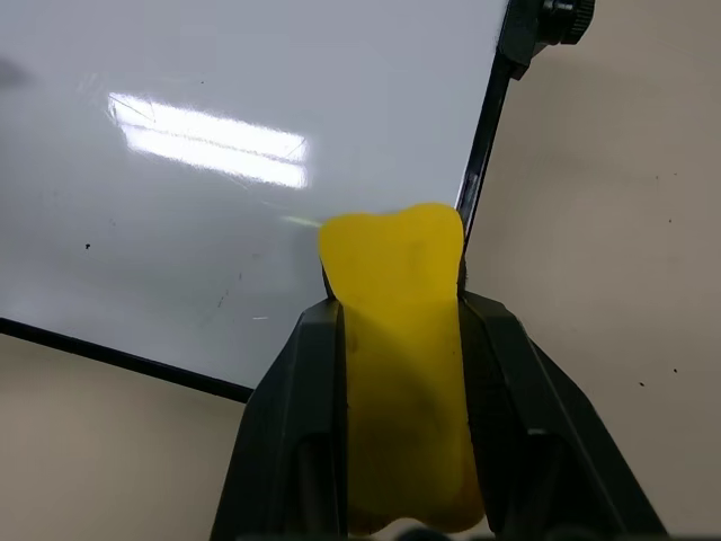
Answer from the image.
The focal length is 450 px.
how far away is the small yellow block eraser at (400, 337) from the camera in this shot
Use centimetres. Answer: About 9.0 cm
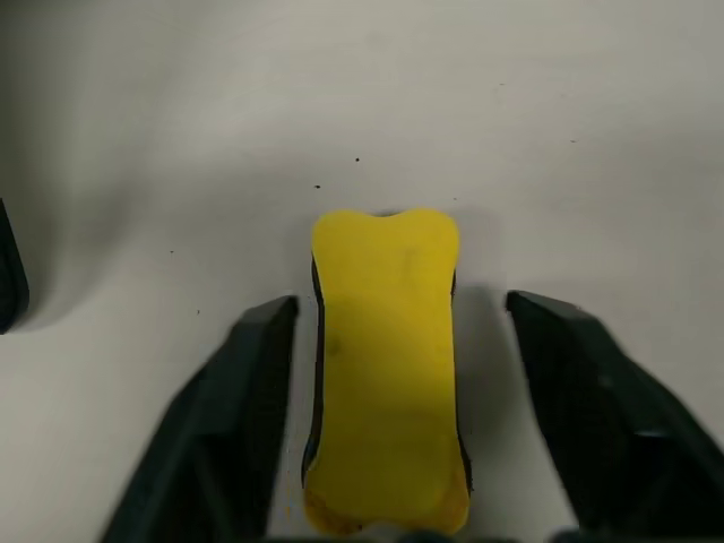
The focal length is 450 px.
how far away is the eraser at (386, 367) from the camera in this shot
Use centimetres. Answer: About 8.7 cm
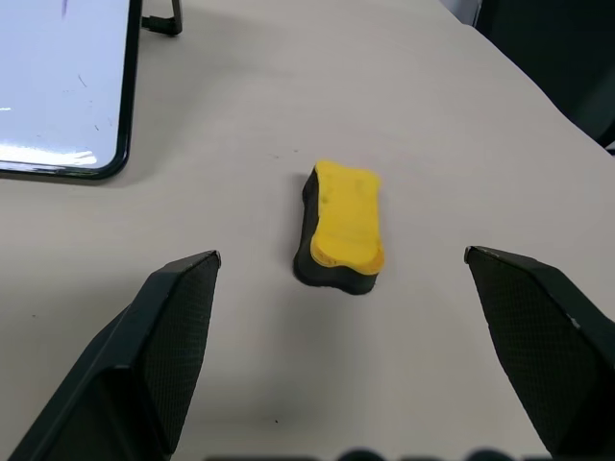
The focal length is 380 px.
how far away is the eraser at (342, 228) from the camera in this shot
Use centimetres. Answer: About 14.6 cm
